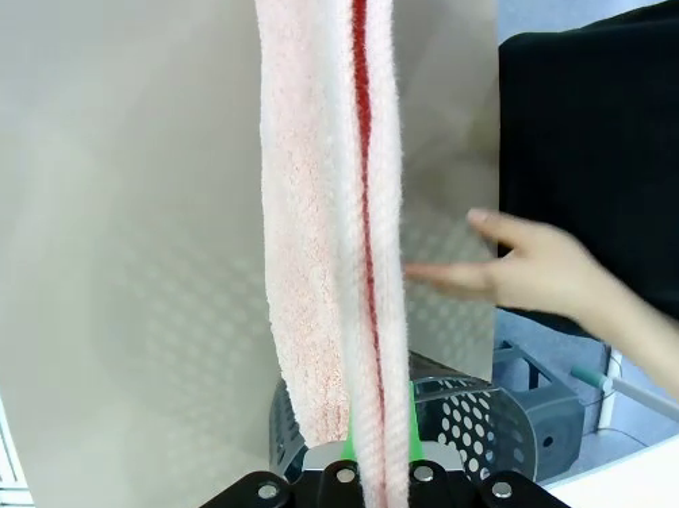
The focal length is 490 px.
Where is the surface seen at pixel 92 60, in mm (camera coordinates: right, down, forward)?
(-253, -202, 432)

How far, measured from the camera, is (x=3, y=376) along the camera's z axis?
0.440 meters

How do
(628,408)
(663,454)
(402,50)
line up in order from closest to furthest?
(402,50) < (663,454) < (628,408)

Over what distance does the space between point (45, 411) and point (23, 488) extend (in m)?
0.275

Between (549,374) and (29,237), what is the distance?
4.600ft

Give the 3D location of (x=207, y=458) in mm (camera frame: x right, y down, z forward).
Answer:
(-152, 230, 509)

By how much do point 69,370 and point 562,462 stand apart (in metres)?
1.332

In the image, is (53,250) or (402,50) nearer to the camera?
(53,250)

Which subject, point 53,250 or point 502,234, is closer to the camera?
point 502,234

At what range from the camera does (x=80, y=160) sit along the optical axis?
0.442 meters

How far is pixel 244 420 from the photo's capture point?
51.5 cm

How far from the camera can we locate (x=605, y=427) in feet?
5.984

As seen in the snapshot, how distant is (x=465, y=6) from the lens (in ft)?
1.702

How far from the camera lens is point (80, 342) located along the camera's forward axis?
18.17 inches

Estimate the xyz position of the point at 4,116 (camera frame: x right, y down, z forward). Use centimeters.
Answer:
(-35.0, -14.9, 41.4)

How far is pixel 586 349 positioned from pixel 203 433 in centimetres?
167.8

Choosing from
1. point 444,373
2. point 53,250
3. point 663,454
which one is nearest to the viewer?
point 444,373

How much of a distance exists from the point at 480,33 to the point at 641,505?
0.898 m

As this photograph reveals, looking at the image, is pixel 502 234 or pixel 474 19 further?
pixel 474 19

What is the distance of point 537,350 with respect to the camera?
1.664 m

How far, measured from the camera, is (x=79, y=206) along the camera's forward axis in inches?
17.62

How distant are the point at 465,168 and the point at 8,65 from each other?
52.3cm

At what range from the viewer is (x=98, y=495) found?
48.0 centimetres
